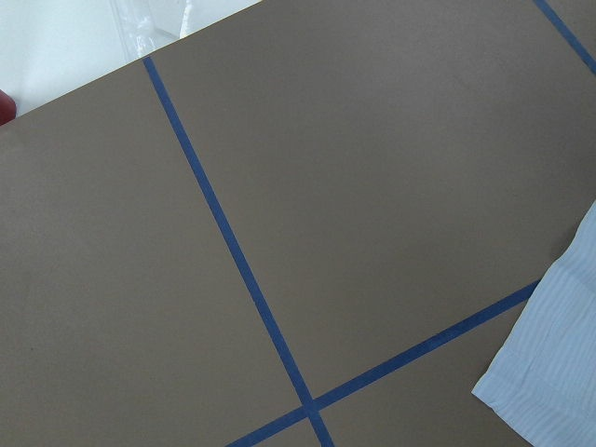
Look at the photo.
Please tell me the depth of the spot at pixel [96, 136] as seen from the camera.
roughly 0.455 metres
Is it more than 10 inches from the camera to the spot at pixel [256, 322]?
yes
